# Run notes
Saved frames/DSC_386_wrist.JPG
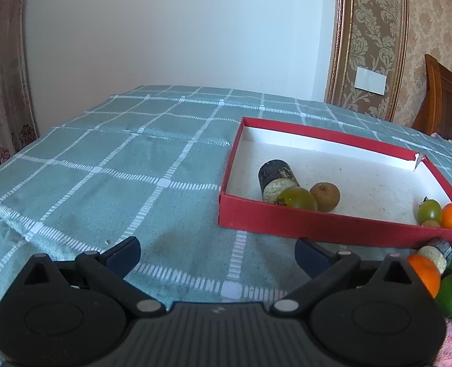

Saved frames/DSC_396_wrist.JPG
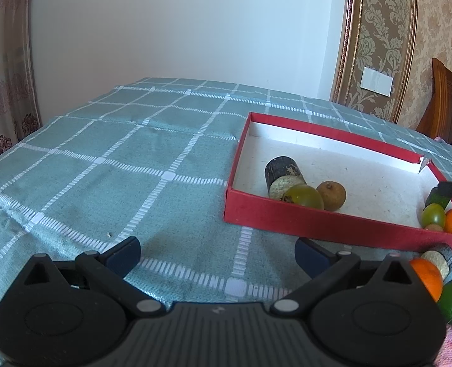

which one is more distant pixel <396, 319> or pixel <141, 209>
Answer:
pixel <141, 209>
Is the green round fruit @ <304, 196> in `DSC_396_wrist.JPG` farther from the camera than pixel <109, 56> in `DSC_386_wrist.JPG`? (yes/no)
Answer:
no
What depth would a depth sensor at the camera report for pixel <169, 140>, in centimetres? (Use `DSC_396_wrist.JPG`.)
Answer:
about 29.9 cm
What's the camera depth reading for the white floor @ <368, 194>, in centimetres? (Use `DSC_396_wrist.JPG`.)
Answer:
about 24.1 cm
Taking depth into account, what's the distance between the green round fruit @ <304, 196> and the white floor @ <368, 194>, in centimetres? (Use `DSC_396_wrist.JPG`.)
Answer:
about 12.6 cm
